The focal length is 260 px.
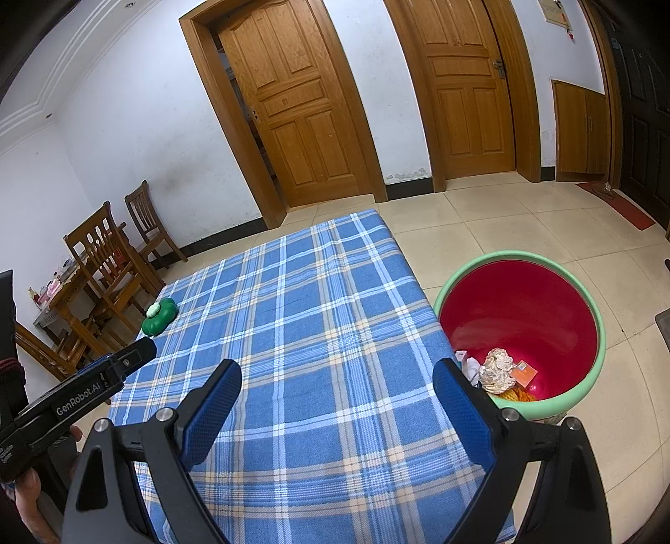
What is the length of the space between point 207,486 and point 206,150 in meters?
2.07

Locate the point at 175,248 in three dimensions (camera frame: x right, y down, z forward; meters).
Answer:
(-1.530, -0.402, 2.093)

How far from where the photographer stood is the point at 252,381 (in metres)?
0.28

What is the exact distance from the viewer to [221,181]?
1.76 metres

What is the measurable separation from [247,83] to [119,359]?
2235 mm

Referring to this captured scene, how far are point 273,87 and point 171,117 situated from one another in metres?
0.83

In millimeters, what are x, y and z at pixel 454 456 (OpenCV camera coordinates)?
(93, 130, 155)

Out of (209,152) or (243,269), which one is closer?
(243,269)

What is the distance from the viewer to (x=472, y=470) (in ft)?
0.46

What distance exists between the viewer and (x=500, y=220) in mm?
1253

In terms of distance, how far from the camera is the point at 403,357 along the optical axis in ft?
0.80

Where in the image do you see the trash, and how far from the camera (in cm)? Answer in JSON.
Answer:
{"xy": [498, 373], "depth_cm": 38.3}

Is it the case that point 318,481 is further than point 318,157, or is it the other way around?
point 318,157

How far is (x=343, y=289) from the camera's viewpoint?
345 mm

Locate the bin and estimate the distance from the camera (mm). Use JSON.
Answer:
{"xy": [521, 318], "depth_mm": 361}

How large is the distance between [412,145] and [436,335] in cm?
166.7

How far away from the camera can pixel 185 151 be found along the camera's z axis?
5.115 ft

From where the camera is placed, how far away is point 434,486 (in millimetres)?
143

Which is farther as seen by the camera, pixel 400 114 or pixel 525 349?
pixel 400 114
